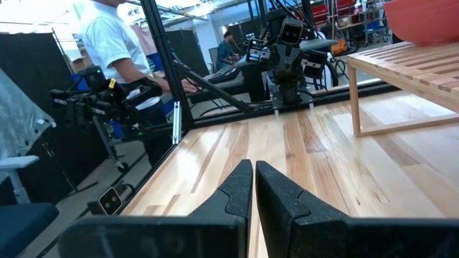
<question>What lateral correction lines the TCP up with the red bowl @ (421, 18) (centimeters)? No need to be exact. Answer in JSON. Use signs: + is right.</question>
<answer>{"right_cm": 23}</answer>
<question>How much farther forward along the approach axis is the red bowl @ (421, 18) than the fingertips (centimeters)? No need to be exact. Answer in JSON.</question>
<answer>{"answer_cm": 24}</answer>
